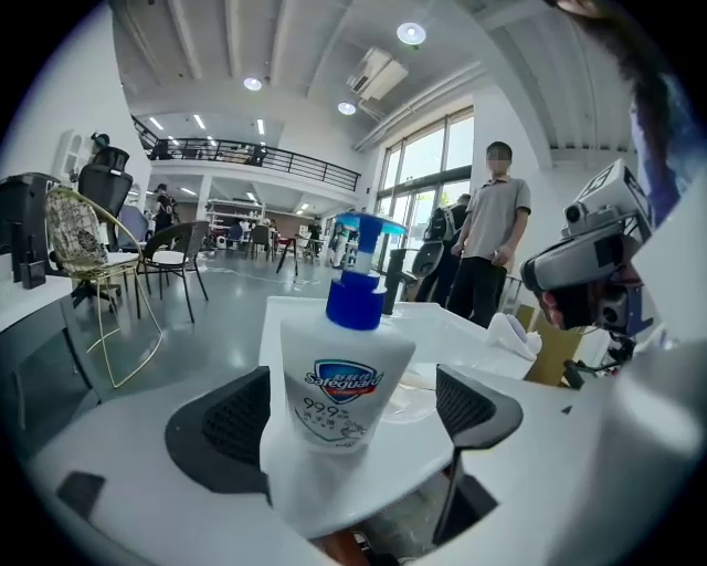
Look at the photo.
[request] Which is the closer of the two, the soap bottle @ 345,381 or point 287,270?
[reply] soap bottle @ 345,381
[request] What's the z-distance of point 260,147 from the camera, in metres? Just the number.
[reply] 4.229
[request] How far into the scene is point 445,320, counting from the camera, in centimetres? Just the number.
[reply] 49.5
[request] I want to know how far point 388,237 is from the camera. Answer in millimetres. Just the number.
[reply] 4670
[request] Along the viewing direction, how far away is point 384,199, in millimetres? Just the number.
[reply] 4902
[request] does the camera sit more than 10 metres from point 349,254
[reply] nope
